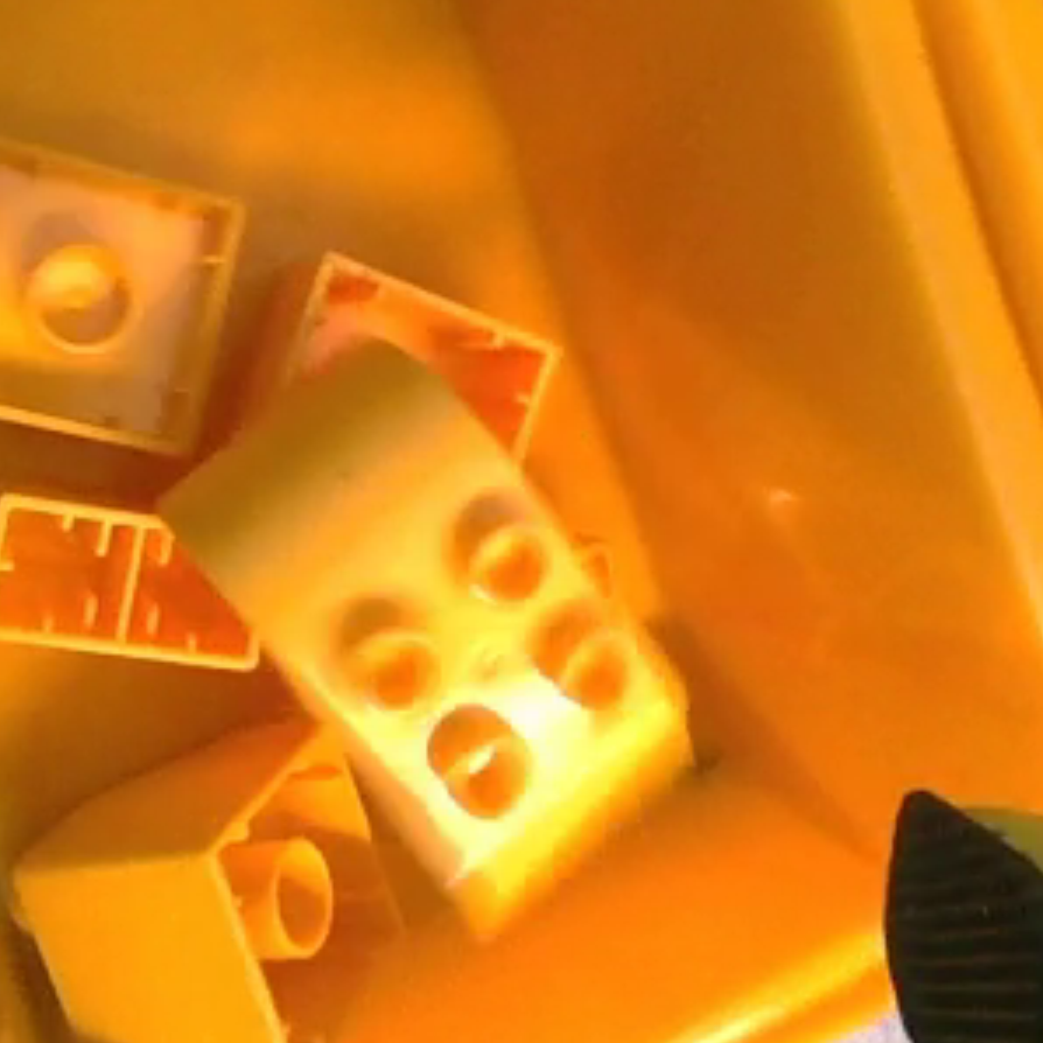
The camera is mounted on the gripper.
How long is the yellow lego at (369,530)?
~6.4 cm
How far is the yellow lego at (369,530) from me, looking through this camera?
~14.9 cm
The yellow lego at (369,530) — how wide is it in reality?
~3.4 cm
